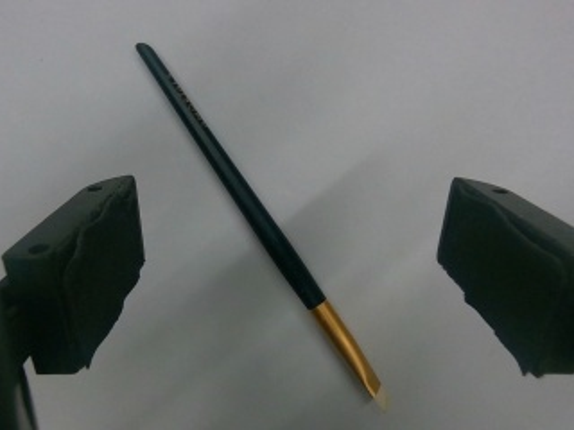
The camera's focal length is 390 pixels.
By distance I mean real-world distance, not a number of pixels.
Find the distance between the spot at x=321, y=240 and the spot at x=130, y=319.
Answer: roughly 7.2 cm
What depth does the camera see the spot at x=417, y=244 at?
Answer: roughly 14.0 cm
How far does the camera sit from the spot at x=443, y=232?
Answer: roughly 10.3 cm
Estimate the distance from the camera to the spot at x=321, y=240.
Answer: roughly 13.8 cm
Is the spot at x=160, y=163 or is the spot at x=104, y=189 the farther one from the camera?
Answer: the spot at x=160, y=163
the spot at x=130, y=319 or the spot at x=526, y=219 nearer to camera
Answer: the spot at x=526, y=219
